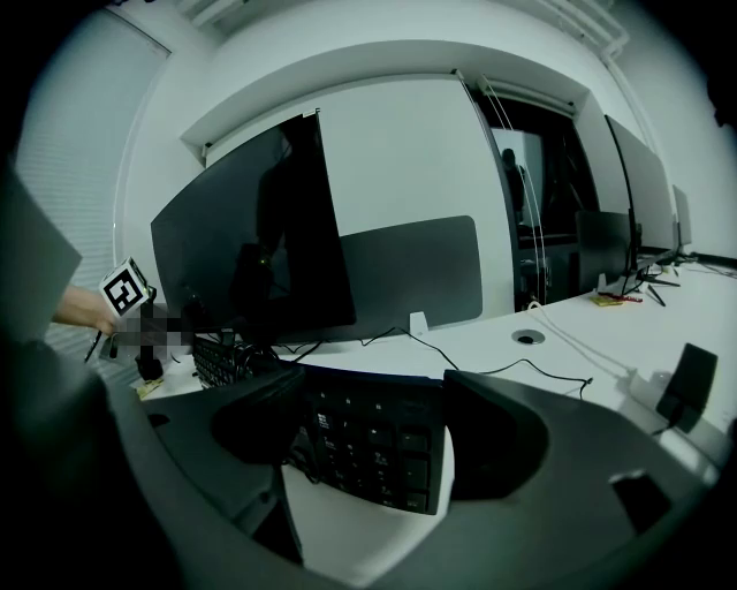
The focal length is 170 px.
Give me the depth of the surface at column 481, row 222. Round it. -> 0.53 m.
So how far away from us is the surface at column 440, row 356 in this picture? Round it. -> 0.30 m.
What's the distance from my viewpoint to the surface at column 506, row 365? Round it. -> 0.23 m.
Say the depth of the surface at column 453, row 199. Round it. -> 0.53 m.
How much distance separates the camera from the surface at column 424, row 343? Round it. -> 0.36 m.
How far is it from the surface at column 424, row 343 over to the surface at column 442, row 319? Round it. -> 0.07 m.
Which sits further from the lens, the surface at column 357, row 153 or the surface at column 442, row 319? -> The surface at column 357, row 153.
